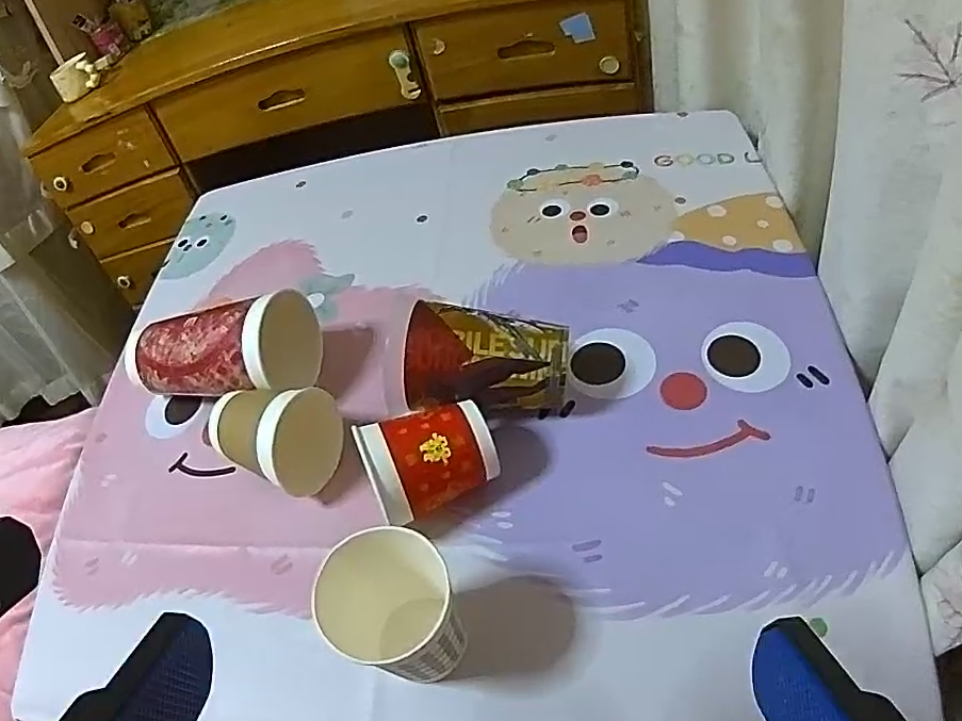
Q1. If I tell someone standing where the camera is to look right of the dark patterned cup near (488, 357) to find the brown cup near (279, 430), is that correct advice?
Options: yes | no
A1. no

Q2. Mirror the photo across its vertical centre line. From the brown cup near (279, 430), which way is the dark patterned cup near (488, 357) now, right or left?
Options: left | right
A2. left

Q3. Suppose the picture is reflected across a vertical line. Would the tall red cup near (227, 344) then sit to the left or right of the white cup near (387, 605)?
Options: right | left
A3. right

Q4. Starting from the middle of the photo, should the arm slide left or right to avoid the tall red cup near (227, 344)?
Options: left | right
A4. right

